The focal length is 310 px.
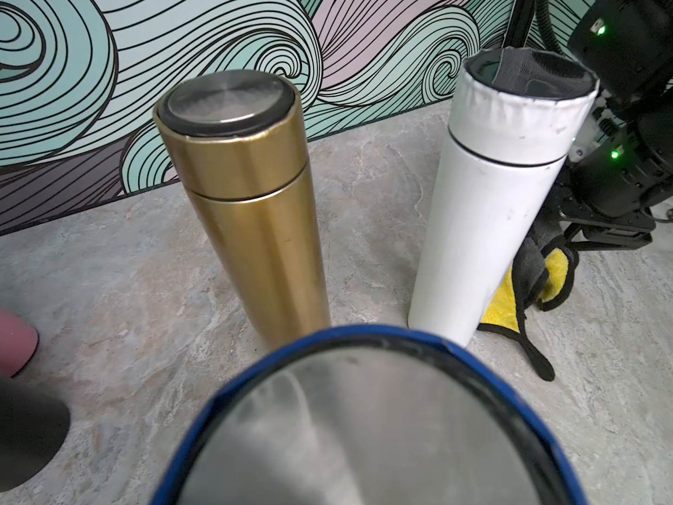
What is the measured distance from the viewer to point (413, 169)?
0.481 meters

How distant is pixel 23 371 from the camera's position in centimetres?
31.8

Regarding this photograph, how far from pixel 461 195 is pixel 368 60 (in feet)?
1.537

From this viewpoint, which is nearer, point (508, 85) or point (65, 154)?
point (508, 85)

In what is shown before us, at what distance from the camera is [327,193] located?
45.6 cm

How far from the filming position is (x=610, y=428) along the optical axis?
0.240 m

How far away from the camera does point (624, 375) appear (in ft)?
0.871

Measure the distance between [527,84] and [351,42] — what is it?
45.8 centimetres

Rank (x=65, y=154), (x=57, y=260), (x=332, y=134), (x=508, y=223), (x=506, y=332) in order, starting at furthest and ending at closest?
(x=332, y=134)
(x=65, y=154)
(x=57, y=260)
(x=506, y=332)
(x=508, y=223)

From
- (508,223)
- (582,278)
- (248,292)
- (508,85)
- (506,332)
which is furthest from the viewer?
(582,278)

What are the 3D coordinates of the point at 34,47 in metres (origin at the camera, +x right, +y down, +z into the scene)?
(-0.323, -0.207, 0.381)

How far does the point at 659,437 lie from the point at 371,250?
309mm

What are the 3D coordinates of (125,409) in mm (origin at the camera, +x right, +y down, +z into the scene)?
(-182, 129, 288)

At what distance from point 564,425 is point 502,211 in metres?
0.206

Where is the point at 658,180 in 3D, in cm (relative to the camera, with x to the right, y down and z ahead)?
(23.1, -4.8, 20.5)

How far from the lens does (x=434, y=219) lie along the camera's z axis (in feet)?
0.665

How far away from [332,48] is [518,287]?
439 millimetres

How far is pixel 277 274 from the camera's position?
189mm

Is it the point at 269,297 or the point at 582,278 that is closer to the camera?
the point at 269,297

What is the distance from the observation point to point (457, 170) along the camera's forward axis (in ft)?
0.546

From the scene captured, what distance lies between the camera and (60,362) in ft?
1.056

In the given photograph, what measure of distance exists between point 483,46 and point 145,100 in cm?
61.2

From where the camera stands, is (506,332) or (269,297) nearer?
(269,297)
